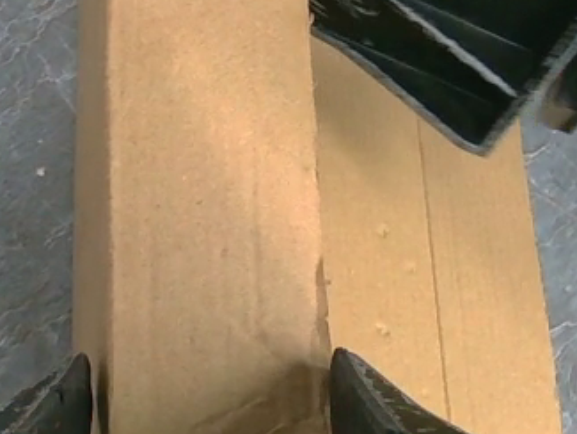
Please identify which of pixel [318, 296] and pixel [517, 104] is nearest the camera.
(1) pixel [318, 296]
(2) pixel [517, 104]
1
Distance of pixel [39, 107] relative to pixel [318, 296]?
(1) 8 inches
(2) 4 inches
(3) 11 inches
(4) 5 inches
4
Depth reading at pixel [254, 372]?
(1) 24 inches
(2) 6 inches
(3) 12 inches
2
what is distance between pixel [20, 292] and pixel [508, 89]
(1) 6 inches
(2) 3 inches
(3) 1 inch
1
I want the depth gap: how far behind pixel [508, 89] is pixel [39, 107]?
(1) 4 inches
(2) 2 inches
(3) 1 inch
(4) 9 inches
2
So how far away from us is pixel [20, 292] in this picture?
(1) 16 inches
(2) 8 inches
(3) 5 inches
2
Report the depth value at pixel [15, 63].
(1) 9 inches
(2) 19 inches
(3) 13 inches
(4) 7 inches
1
